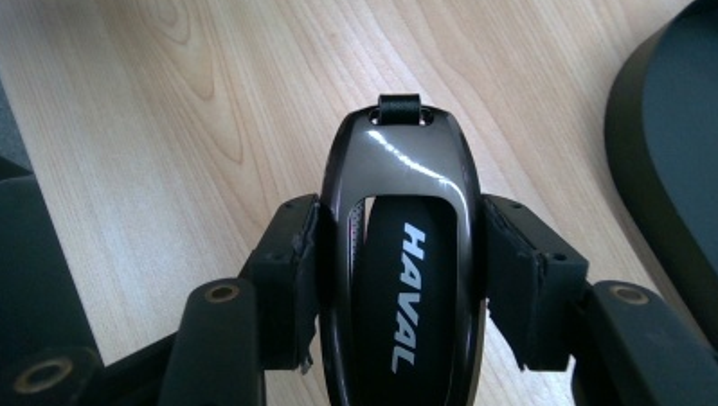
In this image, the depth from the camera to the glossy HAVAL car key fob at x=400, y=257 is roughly 0.089 meters.
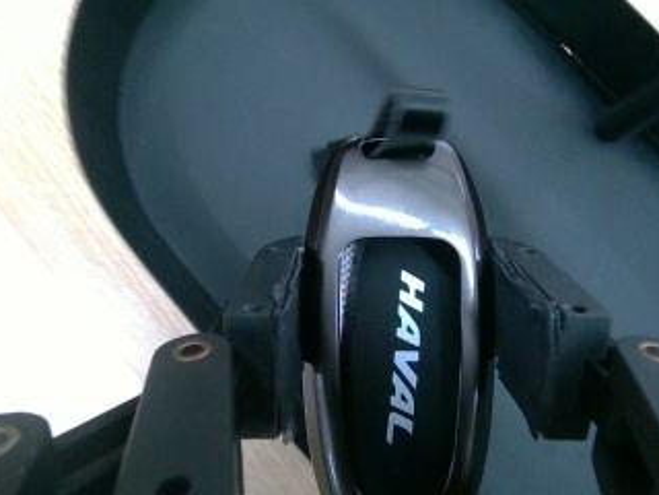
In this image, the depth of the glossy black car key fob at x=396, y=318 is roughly 0.088 meters.
